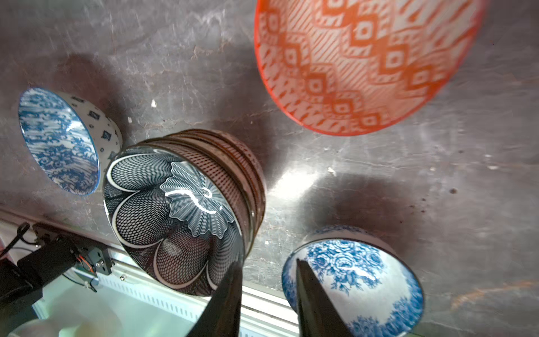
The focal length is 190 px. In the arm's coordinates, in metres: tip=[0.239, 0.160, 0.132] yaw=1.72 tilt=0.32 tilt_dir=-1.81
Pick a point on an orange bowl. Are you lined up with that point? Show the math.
Orange bowl: pixel (356, 61)
Going straight down, the gripper lands at: (301, 175)
Gap right in the picture ≈ 0.039 m
Gap up in the picture ≈ 0.101 m
Picture right, in the arm's axes = (cos(yaw), sin(yaw)) = (cos(1.72), sin(1.72)) = (-0.149, 0.989)
Picture up, in the arm's axes = (-sin(yaw), cos(yaw)) = (-0.989, -0.149)
Move = gap right × picture right + gap up × picture up = 0.039 × (-0.149, 0.989) + 0.101 × (-0.989, -0.149) = (-0.106, 0.024) m
Target = tip + move = (0.239, 0.160) + (-0.106, 0.024) = (0.133, 0.184) m
Length of the move = √((-0.106)² + 0.024²) = 0.109 m
Lined up (within 0.02 m)? 0.109 ≥ 0.02, so no
